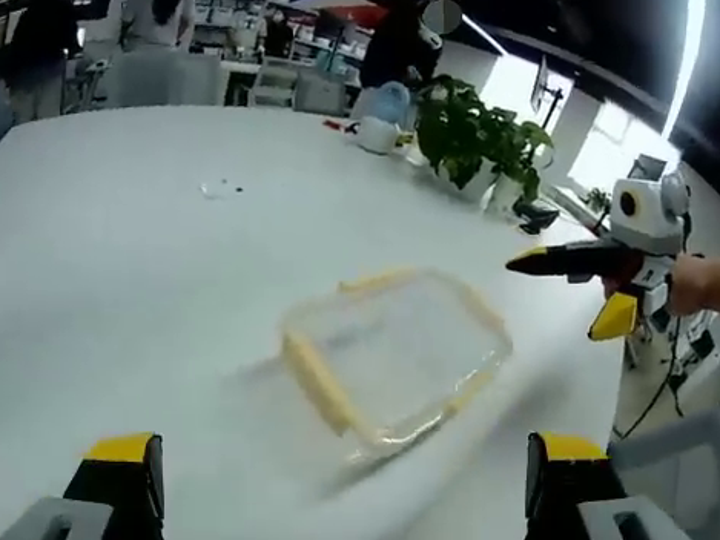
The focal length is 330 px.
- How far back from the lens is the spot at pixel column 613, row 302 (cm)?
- 18.0 cm
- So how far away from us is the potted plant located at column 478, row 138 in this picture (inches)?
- 25.8 in
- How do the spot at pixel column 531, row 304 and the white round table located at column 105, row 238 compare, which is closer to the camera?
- the white round table located at column 105, row 238
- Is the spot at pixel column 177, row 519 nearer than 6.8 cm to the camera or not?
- no
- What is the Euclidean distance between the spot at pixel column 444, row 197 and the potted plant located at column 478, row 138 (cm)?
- 16.0 cm
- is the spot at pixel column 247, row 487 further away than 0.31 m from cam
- no
